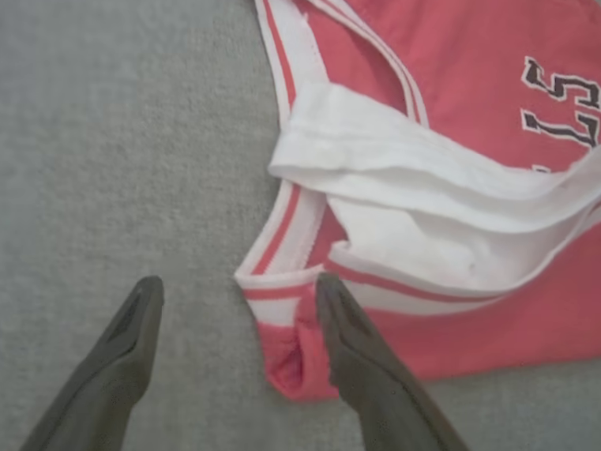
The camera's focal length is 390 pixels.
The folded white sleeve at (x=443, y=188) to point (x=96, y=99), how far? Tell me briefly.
Estimated: 117 millimetres.
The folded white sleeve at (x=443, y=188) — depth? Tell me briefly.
Estimated at 136 millimetres.
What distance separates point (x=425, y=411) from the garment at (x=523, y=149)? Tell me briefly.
About 167 millimetres apart.
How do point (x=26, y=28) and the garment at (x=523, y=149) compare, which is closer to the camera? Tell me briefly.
Point (x=26, y=28).
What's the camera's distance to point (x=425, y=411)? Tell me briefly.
About 68 millimetres from the camera.
